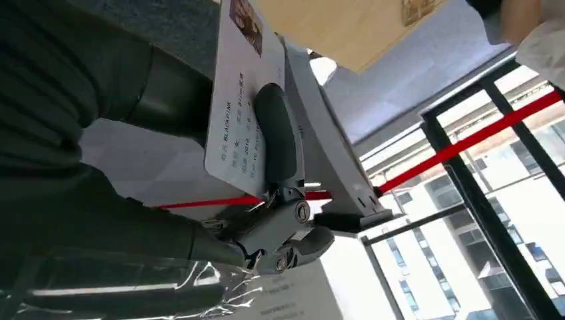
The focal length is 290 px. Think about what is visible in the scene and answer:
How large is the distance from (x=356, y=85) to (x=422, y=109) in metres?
1.423

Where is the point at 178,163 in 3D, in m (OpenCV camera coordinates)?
(-0.910, 0.014, 2.520)

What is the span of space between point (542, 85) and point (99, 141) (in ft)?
14.039

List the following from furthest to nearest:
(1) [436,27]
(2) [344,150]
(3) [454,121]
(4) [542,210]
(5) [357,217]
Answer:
(3) [454,121], (4) [542,210], (1) [436,27], (2) [344,150], (5) [357,217]

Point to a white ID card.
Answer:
(234, 107)

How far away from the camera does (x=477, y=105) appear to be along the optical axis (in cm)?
337.2

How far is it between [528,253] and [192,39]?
3.648 metres

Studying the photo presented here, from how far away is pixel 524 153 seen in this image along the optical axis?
3.021 metres

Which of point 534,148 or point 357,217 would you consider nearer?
point 357,217

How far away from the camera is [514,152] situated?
3.084 meters

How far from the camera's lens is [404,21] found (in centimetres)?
51.1

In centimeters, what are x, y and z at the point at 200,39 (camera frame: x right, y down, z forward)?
(-39.4, -58.3, 136.6)

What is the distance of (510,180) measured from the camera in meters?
3.072

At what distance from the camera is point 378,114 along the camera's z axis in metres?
3.360

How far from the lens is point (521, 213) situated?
2983 millimetres

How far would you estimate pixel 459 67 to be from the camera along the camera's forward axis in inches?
118.39

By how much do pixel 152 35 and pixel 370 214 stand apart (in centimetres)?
121.2

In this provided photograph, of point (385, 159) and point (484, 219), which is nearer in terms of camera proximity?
point (484, 219)
